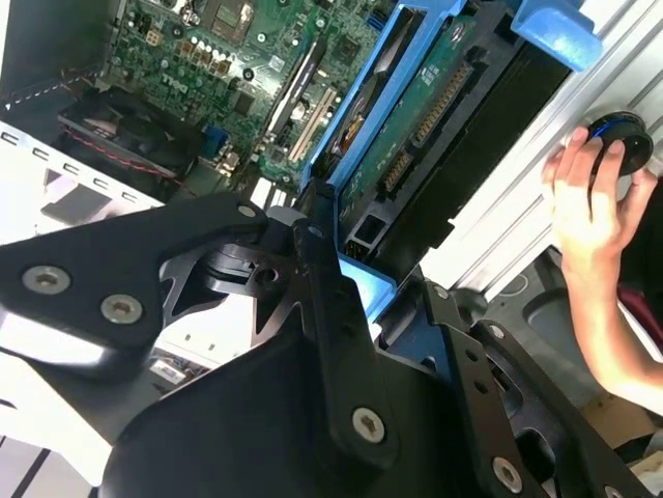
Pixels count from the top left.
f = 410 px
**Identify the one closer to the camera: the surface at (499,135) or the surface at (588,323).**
surface at (499,135)

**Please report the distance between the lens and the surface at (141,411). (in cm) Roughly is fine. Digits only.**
6

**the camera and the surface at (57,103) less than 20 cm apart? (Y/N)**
N

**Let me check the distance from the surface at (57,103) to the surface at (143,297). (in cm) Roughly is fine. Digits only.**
35

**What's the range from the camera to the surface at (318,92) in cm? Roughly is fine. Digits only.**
41

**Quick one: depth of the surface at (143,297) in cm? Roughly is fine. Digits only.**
7

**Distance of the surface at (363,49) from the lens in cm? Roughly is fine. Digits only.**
39

